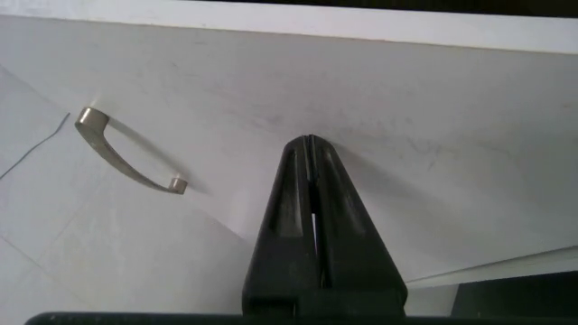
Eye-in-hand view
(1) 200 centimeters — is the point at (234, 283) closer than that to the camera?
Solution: yes
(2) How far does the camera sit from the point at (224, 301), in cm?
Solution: 77.8 centimeters.
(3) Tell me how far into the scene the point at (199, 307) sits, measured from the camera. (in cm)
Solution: The camera is 78.9 centimeters from the point at (199, 307).
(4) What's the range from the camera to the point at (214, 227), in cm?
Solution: Approximately 88.0 centimeters.
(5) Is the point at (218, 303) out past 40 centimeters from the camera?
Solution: yes
